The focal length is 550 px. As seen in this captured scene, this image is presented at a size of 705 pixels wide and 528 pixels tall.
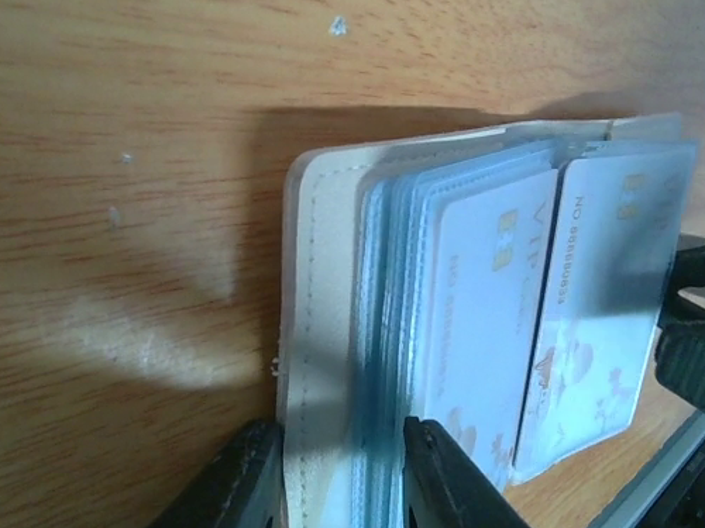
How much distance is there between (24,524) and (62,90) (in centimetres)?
5.5

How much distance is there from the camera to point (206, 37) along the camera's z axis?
0.227ft

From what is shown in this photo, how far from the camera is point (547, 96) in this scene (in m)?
0.13

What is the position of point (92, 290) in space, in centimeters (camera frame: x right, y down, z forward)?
(-3.3, 0.3, 6.8)

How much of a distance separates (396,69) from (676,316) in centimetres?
12.8

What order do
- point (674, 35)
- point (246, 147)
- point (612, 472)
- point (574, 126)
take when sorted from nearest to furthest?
point (246, 147), point (574, 126), point (674, 35), point (612, 472)

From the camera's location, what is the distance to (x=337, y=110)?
8.8cm

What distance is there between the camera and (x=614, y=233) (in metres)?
0.14

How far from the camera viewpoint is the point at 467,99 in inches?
4.37

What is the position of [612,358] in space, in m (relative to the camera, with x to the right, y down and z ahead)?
(0.075, 0.027, 0.161)

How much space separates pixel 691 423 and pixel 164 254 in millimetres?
431

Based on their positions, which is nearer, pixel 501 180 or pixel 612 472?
pixel 501 180

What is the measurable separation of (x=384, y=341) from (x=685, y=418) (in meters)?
0.37

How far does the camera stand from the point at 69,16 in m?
0.06

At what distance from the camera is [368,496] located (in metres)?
0.11

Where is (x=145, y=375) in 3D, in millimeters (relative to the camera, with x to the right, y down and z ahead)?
(-29, 16, 77)

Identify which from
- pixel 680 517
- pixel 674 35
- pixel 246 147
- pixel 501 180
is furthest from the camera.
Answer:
pixel 680 517

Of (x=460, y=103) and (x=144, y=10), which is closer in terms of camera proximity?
(x=144, y=10)

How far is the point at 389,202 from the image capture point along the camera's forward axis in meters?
0.09

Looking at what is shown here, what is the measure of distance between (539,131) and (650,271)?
0.06m

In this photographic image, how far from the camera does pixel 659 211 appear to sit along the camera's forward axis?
14.8 centimetres

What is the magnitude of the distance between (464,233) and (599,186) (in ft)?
0.17
